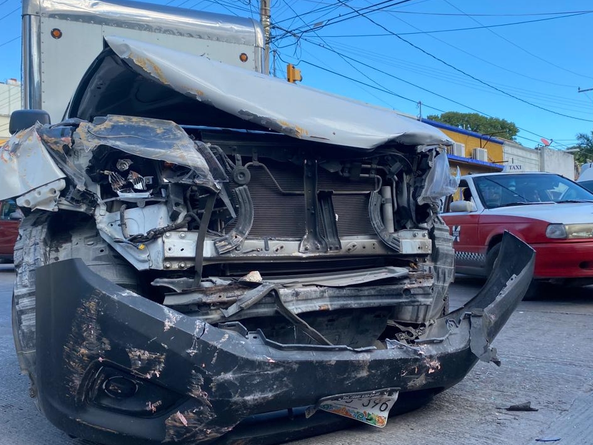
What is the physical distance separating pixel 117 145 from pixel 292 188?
1.01 metres

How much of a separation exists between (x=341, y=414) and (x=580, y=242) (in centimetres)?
468

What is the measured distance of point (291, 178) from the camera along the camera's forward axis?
337 cm

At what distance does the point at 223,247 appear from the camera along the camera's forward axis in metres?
2.95

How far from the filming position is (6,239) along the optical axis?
12911 millimetres

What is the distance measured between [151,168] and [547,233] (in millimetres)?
5180

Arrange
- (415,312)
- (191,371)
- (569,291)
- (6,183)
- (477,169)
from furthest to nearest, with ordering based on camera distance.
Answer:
1. (477,169)
2. (569,291)
3. (415,312)
4. (6,183)
5. (191,371)

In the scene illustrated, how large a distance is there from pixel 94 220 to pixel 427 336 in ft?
6.48

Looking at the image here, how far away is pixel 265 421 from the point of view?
117 inches

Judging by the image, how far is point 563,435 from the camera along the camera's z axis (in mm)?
3071

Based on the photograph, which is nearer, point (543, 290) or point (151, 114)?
point (151, 114)

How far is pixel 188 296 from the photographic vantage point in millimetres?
2764

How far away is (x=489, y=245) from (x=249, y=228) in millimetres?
5182

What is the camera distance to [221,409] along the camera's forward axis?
249 cm

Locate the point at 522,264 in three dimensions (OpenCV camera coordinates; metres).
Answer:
(1.35, 0.25, 3.60)

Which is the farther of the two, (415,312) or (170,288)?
(415,312)

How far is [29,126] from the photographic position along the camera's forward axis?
3178 mm

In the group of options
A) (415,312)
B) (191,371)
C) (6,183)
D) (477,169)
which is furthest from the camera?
(477,169)

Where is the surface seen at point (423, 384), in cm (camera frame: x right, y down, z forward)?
(63, 81, 300)

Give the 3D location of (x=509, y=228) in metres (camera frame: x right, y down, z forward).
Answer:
(2.55, 0.07, 7.21)

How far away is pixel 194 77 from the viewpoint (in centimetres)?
300

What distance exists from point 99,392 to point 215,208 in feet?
3.30

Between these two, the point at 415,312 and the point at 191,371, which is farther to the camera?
the point at 415,312
